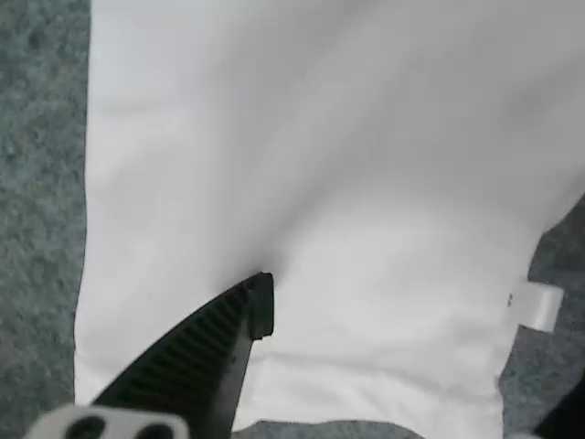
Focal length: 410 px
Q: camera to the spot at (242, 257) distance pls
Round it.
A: The spot at (242, 257) has a depth from the camera of 6 in.
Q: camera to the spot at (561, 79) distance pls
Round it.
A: The spot at (561, 79) has a depth from the camera of 5 in.
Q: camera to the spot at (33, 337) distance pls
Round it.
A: The spot at (33, 337) has a depth from the camera of 7 in.
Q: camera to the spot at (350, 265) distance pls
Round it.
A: The spot at (350, 265) has a depth from the camera of 6 in.
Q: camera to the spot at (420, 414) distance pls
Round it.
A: The spot at (420, 414) has a depth from the camera of 7 in.
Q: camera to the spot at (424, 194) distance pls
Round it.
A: The spot at (424, 194) has a depth from the camera of 5 in.
